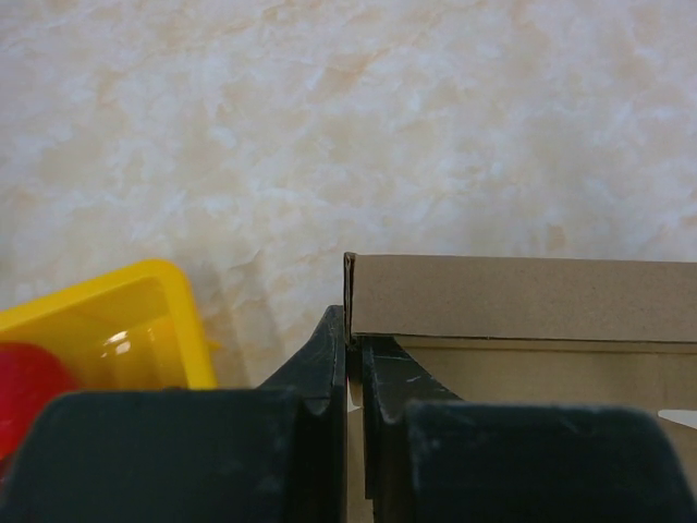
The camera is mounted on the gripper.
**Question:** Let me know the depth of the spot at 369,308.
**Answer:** 10.5 centimeters

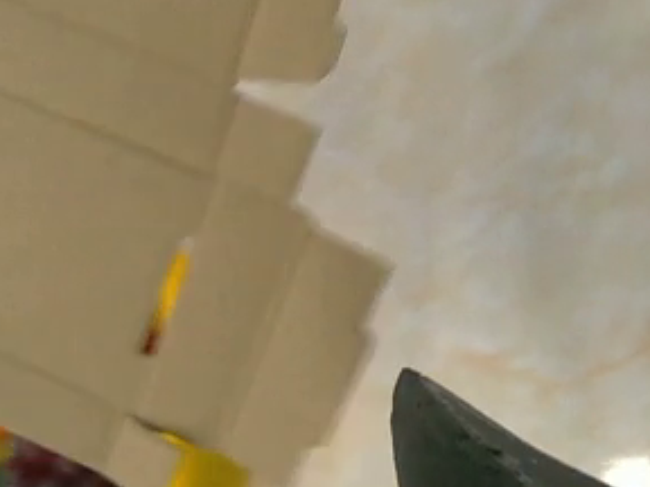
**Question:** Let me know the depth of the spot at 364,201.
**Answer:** 45.5 centimeters

